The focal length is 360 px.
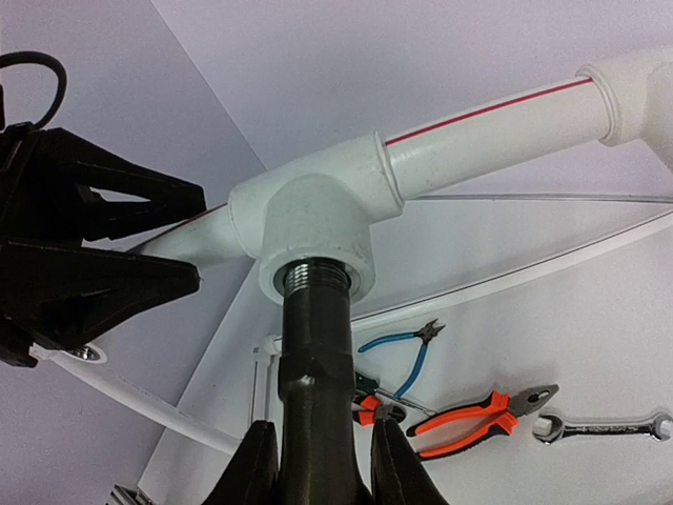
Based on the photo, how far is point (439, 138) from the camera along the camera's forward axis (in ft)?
0.347

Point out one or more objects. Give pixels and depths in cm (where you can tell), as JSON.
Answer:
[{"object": "water faucet", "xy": [315, 348]}, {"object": "white tee", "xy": [315, 210], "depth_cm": 10.3}]

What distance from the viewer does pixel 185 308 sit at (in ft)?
2.125

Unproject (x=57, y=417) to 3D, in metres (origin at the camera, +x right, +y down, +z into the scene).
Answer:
(-0.436, 0.263, 0.425)

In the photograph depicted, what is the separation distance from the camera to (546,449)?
0.325 metres

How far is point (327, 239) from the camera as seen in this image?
97mm

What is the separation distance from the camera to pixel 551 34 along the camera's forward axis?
13.96 inches

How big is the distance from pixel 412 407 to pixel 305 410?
0.413 meters

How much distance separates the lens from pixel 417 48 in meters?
0.459

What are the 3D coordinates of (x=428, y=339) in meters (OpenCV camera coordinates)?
(0.140, 0.121, 0.487)

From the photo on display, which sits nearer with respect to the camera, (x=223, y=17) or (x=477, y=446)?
(x=477, y=446)

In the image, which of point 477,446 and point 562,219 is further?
point 562,219

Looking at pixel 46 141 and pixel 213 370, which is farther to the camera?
pixel 213 370

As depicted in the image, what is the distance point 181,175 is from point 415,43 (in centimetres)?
46.6

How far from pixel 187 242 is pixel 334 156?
0.066 metres

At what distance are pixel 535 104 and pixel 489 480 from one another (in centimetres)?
40.9

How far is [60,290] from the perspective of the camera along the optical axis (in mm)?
105

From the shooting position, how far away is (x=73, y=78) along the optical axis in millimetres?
428
